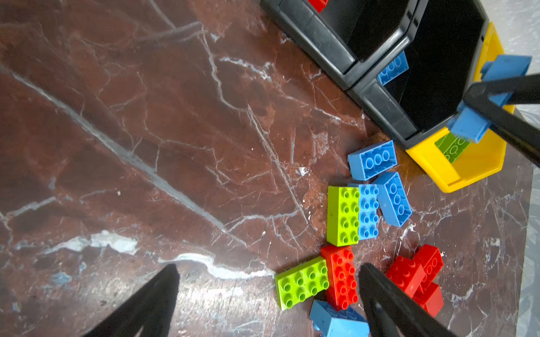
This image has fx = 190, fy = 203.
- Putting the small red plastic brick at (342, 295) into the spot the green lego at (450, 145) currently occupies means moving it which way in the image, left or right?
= right
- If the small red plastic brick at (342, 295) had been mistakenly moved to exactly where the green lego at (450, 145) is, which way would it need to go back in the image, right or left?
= left
